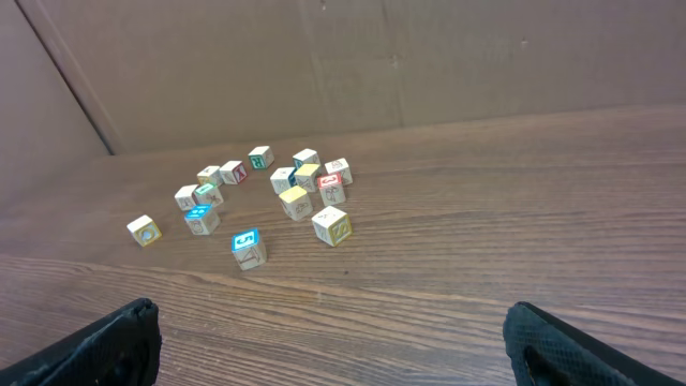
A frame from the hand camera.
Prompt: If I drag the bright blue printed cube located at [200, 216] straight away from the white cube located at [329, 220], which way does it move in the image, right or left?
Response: Left.

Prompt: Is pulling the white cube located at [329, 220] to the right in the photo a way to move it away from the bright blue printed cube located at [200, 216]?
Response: Yes.

